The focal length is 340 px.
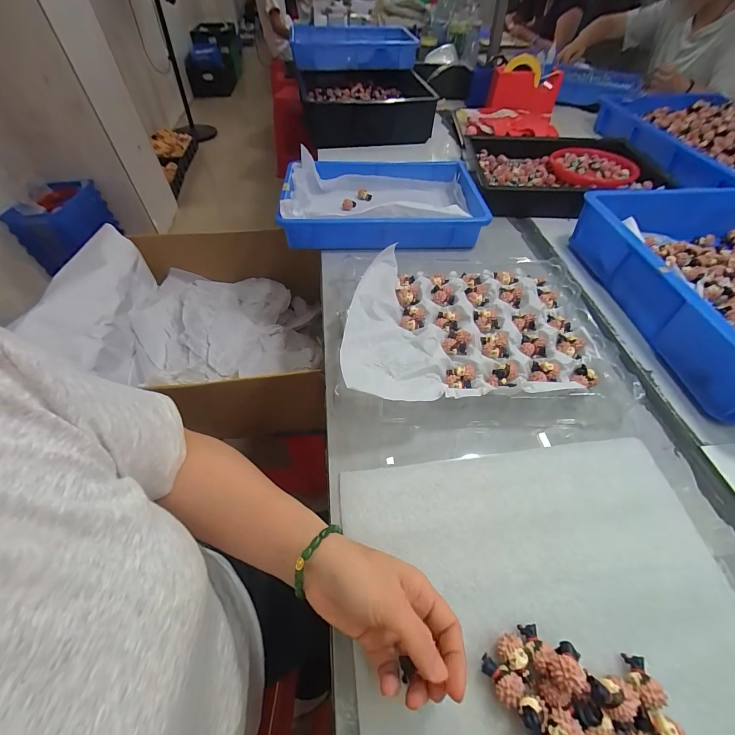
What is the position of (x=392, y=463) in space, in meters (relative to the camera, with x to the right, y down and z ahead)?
(0.027, 0.103, 0.361)

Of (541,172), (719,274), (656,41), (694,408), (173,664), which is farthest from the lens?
(656,41)

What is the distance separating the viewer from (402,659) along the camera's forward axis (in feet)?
0.761

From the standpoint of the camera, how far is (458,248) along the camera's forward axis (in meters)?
0.624

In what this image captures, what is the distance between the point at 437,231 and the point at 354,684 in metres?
0.591

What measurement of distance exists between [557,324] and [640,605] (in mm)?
309

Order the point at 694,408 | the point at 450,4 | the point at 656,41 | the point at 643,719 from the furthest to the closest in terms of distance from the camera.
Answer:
the point at 656,41
the point at 450,4
the point at 694,408
the point at 643,719

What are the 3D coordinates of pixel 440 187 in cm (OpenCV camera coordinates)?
(16.3, -40.0, 75.1)

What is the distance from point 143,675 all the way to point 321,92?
1446mm

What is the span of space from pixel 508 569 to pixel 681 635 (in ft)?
0.455

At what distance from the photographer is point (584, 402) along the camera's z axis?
41.2 cm

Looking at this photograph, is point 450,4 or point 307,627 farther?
point 450,4

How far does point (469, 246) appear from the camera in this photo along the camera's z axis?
0.621 metres

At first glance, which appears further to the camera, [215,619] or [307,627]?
[307,627]

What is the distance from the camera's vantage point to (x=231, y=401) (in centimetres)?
54.1

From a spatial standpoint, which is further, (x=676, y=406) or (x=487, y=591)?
(x=676, y=406)

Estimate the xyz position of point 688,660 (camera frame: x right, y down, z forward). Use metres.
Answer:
(0.253, 0.231, 0.267)

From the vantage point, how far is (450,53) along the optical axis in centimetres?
114.8

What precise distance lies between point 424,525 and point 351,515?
70 millimetres

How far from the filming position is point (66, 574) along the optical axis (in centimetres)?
16.1

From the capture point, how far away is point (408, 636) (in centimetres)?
21.5

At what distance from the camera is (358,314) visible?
0.437 meters

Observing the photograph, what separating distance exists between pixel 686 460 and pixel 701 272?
376mm
